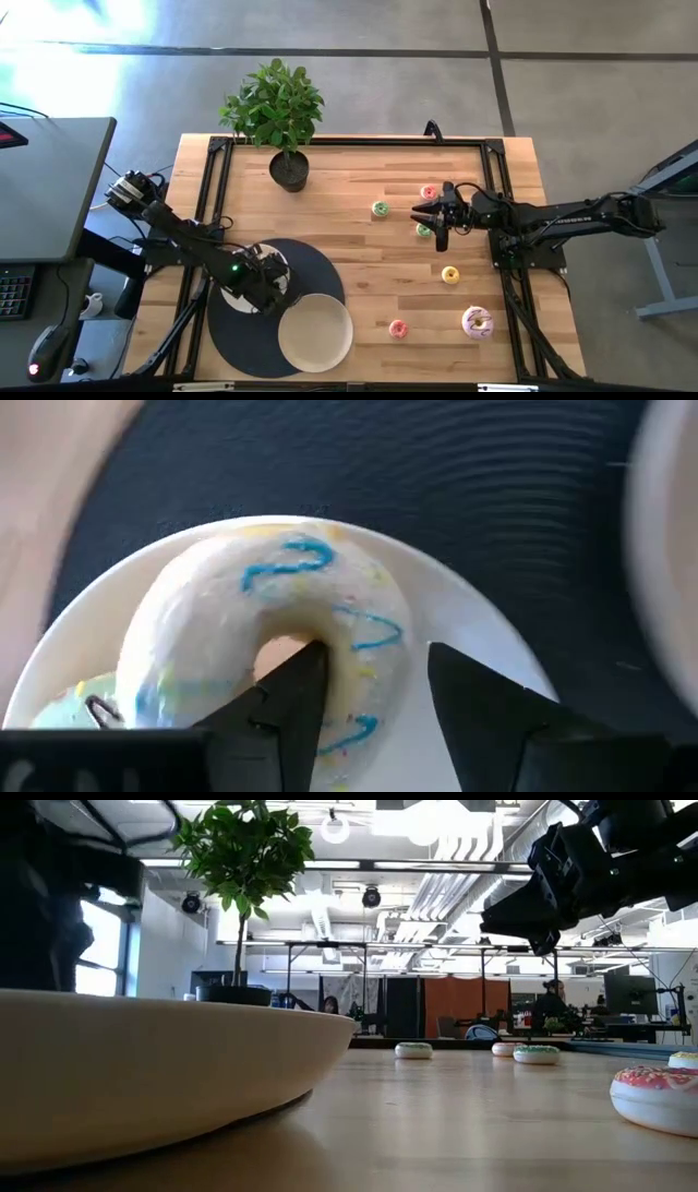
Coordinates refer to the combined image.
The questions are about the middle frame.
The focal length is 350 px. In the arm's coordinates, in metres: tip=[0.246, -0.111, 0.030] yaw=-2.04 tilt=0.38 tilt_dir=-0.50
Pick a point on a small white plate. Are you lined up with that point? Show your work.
Small white plate: at (481, 630)
Going straight down, the gripper lands at: (384, 659)
Error right in the image ~ 0.037 m
Error up in the image ~ 0.009 m
Image right, in the arm's axes = (cos(yaw), sin(yaw)) = (cos(-2.04), sin(-2.04)) = (-0.452, -0.892)
Image up, in the arm's axes = (-sin(yaw), cos(yaw)) = (0.892, -0.452)
Move = error right * image right + error up * image up = 0.037 * (-0.452, -0.892) + 0.009 * (0.892, -0.452) = (-0.009, -0.037) m
New position = tip + move = (0.246, -0.111) + (-0.009, -0.037) = (0.237, -0.148) m
Length of the move = sqrt((-0.009)**2 + (-0.037)**2) = 0.038 m
Lined up (within 0.02 m)? 0.038 >= 0.02, so no
